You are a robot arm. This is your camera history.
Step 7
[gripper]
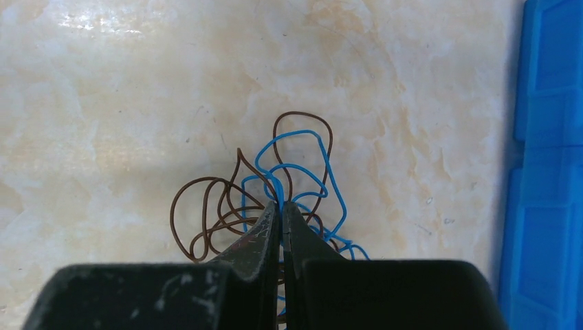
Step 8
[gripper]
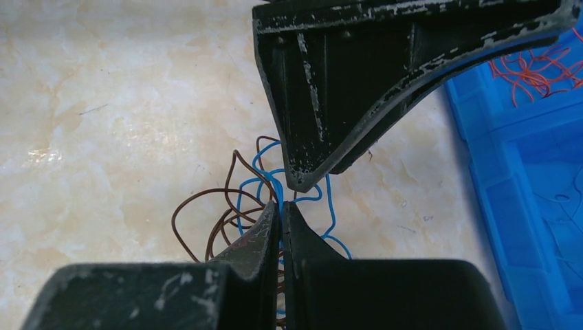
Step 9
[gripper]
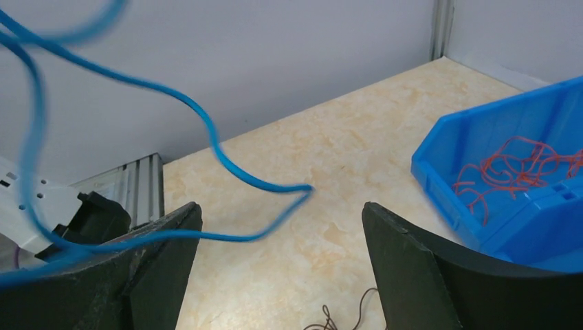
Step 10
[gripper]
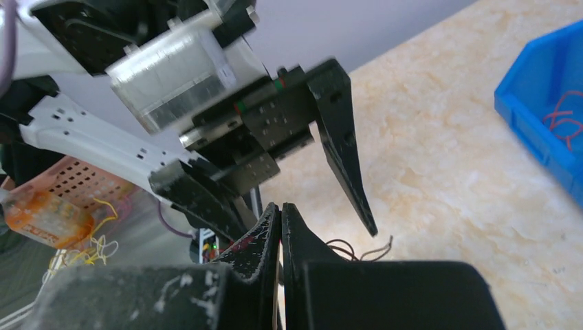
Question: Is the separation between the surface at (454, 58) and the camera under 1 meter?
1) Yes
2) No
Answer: 1)

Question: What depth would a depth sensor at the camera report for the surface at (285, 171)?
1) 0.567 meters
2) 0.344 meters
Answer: 1)

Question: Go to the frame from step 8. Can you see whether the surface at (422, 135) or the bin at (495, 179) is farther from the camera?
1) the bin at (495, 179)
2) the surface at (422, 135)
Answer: 2)

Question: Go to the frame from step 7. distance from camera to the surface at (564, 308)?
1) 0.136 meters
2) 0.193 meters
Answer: 2)

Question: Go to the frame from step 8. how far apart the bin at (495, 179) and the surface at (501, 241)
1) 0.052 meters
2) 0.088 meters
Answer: 1)

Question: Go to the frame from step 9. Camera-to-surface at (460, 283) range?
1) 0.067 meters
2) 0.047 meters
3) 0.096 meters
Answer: 1)

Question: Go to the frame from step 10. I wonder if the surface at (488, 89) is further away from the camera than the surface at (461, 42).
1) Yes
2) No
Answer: 2)

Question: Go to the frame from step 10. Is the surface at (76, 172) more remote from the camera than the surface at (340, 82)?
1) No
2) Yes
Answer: 2)

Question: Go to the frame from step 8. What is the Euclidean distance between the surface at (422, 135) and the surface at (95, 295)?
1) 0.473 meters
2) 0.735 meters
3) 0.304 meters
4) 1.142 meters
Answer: 3)

